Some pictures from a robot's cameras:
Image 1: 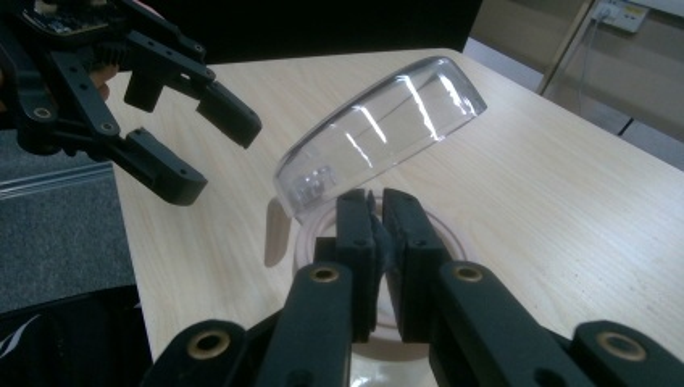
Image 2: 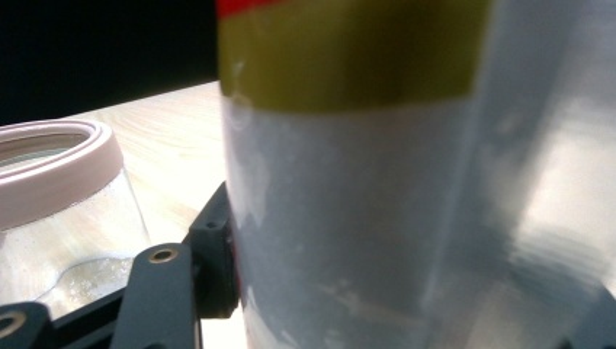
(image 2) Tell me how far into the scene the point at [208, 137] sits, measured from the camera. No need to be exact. 39 centimetres
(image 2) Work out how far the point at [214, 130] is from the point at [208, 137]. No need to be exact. 3 centimetres
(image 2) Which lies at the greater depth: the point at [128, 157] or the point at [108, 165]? The point at [128, 157]
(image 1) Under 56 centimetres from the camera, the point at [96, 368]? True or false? True
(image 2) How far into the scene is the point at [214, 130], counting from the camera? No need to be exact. 42 centimetres
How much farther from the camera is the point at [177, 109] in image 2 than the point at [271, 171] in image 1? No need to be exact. 18 centimetres
